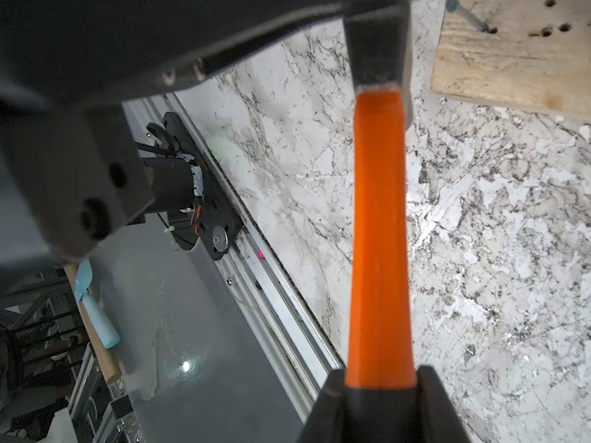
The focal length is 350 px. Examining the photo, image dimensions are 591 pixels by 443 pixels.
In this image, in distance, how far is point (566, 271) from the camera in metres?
0.193

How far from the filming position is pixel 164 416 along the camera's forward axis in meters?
0.642

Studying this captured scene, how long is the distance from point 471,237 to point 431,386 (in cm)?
18.5

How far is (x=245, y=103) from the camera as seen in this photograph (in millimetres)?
409

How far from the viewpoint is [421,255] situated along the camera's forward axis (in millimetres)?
269

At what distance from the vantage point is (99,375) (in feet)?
2.651

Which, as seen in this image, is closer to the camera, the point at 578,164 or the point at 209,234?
the point at 578,164

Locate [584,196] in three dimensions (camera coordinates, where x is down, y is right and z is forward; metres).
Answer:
(-0.014, 0.177, 0.180)

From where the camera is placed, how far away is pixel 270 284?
41.1 cm

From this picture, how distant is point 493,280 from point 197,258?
39.1cm

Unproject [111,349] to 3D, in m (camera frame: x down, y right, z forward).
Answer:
(0.218, -0.329, 0.757)

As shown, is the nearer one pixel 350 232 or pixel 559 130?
pixel 559 130

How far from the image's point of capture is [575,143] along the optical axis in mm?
180

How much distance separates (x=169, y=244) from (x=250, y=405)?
0.243m

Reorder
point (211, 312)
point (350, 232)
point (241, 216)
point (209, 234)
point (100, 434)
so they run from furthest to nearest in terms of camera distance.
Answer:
point (100, 434) > point (211, 312) > point (209, 234) > point (241, 216) > point (350, 232)

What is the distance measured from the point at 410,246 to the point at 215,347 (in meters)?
0.332

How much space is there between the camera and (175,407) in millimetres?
606

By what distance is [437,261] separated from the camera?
0.853 ft

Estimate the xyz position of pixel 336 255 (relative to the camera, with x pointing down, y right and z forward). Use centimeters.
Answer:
(3.0, 4.1, 33.6)

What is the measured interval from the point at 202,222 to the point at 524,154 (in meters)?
0.376

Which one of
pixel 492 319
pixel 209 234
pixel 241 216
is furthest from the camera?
pixel 209 234

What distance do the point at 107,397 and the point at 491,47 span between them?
0.862 meters

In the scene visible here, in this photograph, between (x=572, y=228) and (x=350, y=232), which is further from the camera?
(x=350, y=232)
